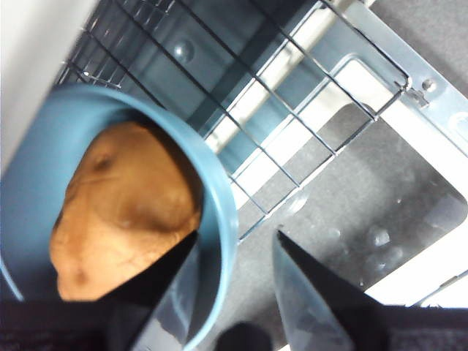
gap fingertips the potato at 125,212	1.8 inches
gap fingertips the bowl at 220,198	0.8 inches
